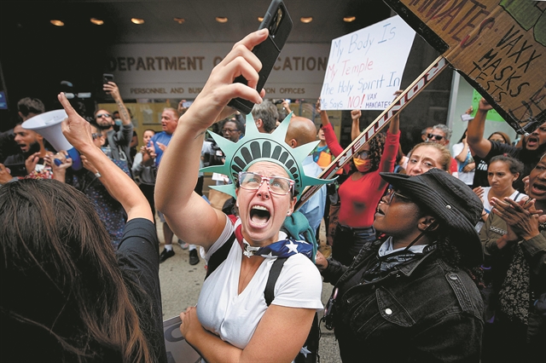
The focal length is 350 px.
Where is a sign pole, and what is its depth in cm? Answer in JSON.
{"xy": [377, 125], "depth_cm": 96.5}
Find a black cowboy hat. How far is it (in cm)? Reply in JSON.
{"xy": [446, 207], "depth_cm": 89.8}
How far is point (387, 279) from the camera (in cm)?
93.2
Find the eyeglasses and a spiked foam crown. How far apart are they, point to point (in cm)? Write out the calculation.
Eyeglasses: pixel (271, 182), depth ≈ 86.4 cm
Spiked foam crown: pixel (262, 152), depth ≈ 90.6 cm
Difference in the image plane ≈ 8.4 cm
Depth difference = 90.6 − 86.4 = 4.2 cm
Distance = √(difference in the image plane² + depth difference²) = √(8.4² + 4.2²) = 9.4 cm
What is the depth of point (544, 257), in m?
1.023
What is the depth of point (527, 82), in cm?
81.7
